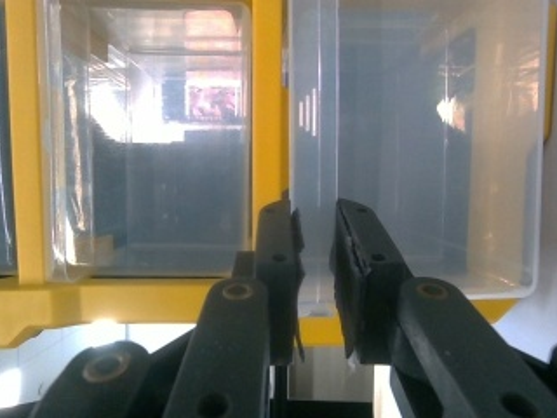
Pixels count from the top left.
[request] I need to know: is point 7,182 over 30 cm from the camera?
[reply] no
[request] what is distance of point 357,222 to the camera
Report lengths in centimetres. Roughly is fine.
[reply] The depth is 9 cm.
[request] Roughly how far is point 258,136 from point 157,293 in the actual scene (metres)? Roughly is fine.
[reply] It's about 0.08 m.
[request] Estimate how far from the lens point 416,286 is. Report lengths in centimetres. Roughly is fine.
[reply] That's 7 cm.
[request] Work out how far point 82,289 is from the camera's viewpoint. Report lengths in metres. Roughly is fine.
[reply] About 0.15 m.
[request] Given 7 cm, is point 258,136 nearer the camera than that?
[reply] no
